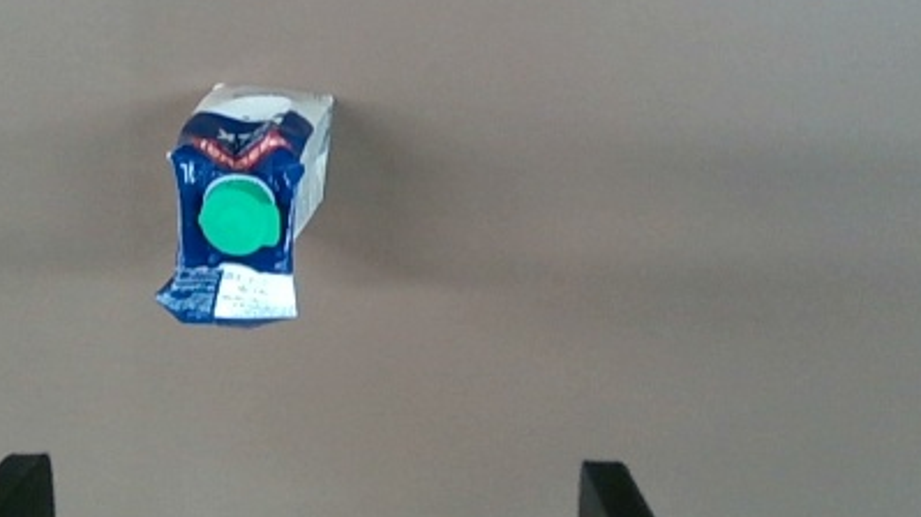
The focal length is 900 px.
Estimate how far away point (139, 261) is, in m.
0.587
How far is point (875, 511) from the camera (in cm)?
64.3
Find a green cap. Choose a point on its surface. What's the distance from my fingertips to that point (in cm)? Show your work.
Where the fingertips would meet: at (325, 483), depth ≈ 16.4 cm
Green cap: at (236, 218), depth ≈ 38.1 cm
Ahead = object depth − fingertip depth = 38.1 − 16.4 = 21.7 cm
Right of the fingertips ≈ -5.2 cm
Down from the fingertips ≈ -3.4 cm
Total distance = √(ahead² + right² + down²) = √(21.7² + (-5.2)² + (-3.4)²) = 22.6 cm
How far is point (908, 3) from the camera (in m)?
0.557
